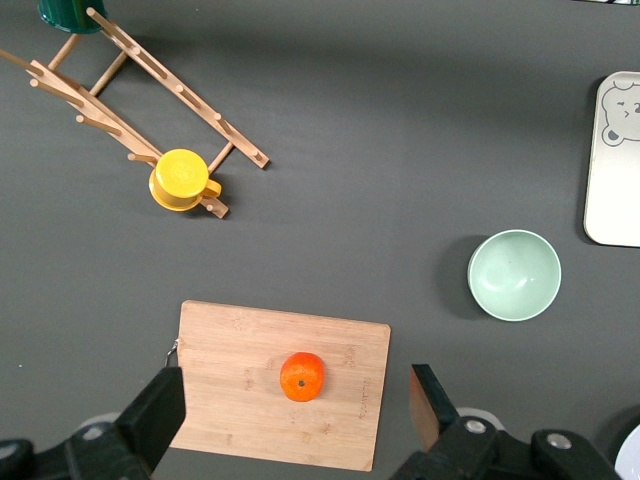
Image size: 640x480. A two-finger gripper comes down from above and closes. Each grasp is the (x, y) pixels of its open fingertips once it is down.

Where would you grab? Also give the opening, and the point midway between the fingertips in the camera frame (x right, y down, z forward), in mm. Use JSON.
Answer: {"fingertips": [[275, 370], [329, 379]], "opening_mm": 84, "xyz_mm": [-31, 198, 588]}

